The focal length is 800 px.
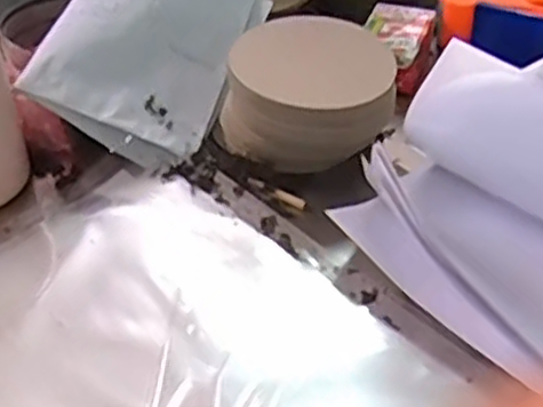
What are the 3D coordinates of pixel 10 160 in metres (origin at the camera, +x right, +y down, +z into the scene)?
(-0.207, -0.034, 0.639)

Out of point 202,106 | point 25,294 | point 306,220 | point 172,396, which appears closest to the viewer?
point 172,396

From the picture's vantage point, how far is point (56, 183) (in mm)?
675

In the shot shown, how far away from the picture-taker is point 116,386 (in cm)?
51.9

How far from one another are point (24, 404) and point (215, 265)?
0.162m

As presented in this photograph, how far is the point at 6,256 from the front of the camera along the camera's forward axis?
606mm

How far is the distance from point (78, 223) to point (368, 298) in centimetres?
23.5

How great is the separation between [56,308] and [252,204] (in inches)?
6.78

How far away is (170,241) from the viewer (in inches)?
24.09

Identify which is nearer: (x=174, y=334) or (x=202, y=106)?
(x=174, y=334)

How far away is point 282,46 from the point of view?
2.221 feet

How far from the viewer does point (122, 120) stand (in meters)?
0.668

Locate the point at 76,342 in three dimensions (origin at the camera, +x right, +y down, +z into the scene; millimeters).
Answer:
(-133, 94, 550)

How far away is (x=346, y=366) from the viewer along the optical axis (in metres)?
0.525

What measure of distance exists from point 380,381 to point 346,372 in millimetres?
22

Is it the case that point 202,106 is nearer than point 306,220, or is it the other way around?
point 306,220

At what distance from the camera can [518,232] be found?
0.609 meters

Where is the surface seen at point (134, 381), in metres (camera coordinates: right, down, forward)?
(-0.089, 0.115, 0.521)

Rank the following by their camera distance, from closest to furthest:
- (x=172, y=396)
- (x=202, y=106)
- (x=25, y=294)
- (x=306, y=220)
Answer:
(x=172, y=396) < (x=25, y=294) < (x=306, y=220) < (x=202, y=106)

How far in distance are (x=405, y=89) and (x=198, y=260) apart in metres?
0.289

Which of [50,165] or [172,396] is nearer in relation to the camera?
[172,396]

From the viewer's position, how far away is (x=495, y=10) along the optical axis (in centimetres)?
79.4

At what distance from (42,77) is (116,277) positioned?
189mm
